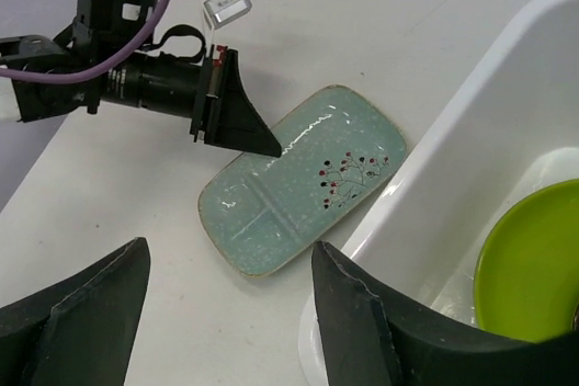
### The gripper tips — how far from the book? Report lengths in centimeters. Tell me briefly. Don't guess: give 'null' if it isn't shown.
null

